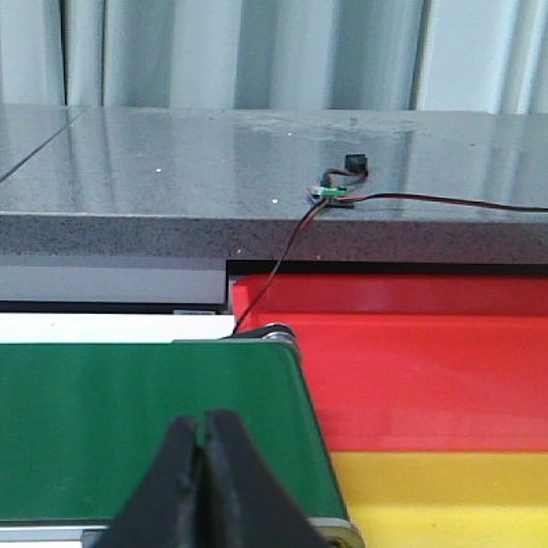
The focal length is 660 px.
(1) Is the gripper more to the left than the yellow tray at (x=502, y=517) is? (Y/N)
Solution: Y.
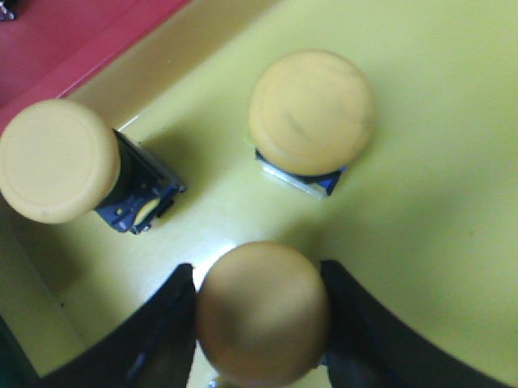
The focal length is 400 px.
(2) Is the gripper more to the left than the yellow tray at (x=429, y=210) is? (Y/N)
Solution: Y.
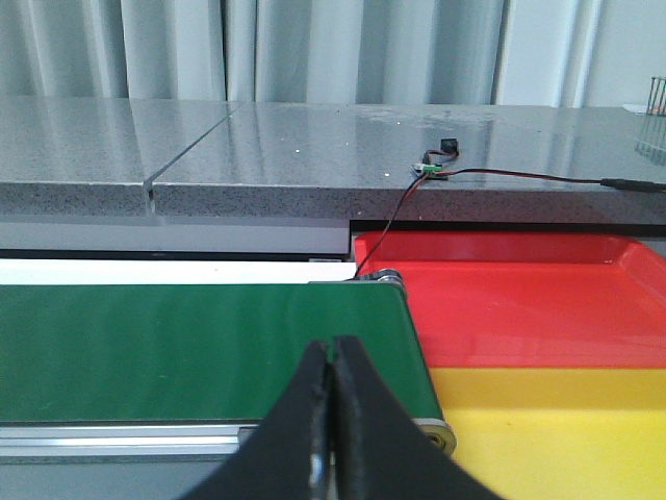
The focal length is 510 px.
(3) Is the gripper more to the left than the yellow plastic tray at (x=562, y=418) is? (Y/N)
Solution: Y.
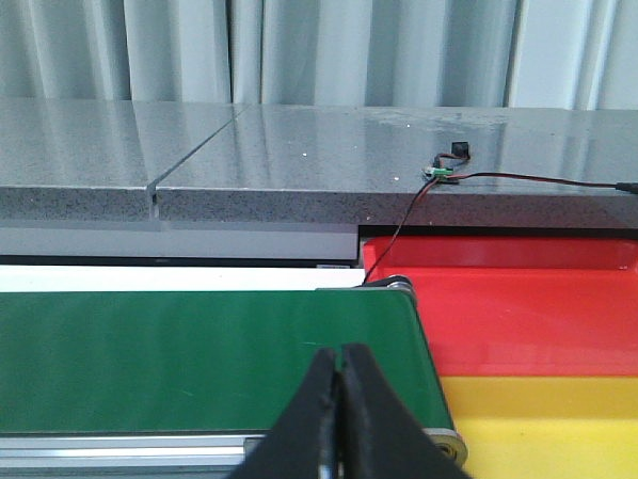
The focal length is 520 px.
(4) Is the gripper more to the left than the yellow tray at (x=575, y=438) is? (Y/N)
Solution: Y.
